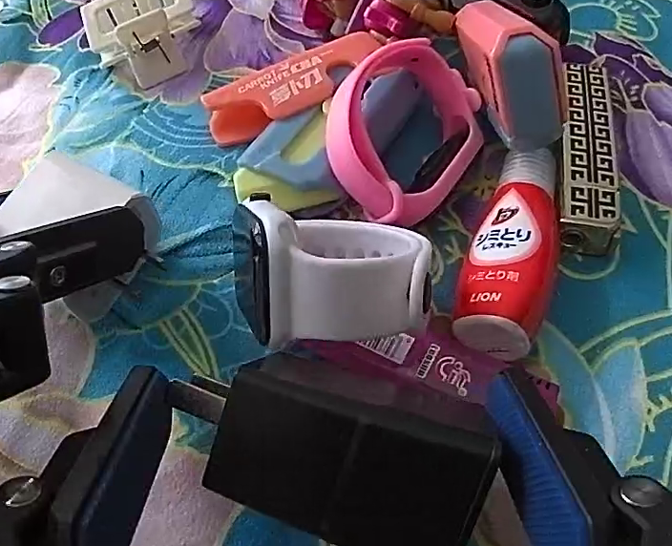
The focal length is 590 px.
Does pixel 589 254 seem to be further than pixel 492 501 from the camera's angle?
Yes

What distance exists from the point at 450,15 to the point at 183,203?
0.120 m

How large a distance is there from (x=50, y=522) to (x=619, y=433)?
137 mm

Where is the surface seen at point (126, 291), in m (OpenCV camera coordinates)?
(-0.068, 0.007, 0.183)

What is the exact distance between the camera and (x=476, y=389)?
0.482 feet

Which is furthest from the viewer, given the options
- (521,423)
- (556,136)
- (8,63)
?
(8,63)

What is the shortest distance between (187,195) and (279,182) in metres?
0.039

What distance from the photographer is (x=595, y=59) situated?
221 mm

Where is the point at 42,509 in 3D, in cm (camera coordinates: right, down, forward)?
(-3.9, 3.3, 6.8)

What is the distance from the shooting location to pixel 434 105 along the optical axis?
204mm

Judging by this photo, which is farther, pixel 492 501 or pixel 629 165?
pixel 629 165

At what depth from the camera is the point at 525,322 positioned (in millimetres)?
145

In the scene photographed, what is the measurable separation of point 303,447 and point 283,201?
3.93 inches

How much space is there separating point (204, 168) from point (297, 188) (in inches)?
1.84

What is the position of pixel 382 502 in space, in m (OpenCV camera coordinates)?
(0.008, 0.040, 0.096)

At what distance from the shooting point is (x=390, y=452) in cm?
9.6

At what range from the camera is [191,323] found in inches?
6.83

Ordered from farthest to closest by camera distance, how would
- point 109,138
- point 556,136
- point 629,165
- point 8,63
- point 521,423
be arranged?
point 8,63, point 109,138, point 629,165, point 556,136, point 521,423

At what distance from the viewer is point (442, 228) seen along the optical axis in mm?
185

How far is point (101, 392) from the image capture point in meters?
0.164

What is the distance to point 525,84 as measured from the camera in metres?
0.154

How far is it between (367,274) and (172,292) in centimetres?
9.6

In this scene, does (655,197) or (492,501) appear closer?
(492,501)
